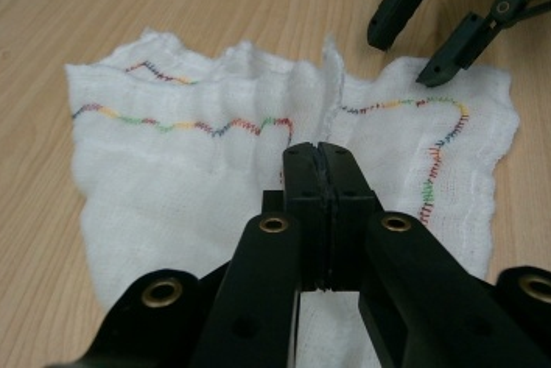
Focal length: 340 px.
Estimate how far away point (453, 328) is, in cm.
5.0
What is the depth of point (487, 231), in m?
0.152
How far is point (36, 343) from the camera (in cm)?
14.7
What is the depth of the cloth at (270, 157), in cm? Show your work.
True span ≈ 22.5 cm
Opposite edges: (74, 174), (512, 137)
Apparent span = sqrt((512 - 74)^2 + (174 - 137)^2) = 440 px
Depth = focal length * true span / apparent span = 340 * 22.5 / 440 = 17.4 cm
